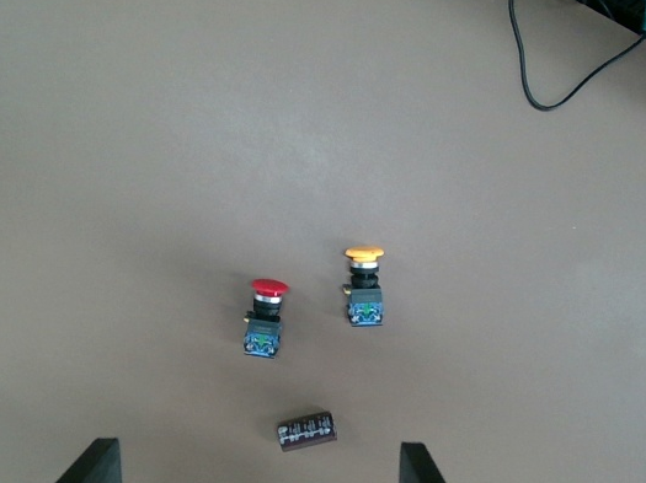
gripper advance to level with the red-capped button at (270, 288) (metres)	0.33
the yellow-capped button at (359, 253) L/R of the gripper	right
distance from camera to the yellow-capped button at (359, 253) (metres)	0.48
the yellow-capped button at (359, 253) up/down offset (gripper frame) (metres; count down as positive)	-0.05
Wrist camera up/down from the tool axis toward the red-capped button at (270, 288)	up
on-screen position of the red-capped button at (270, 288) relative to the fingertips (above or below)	above
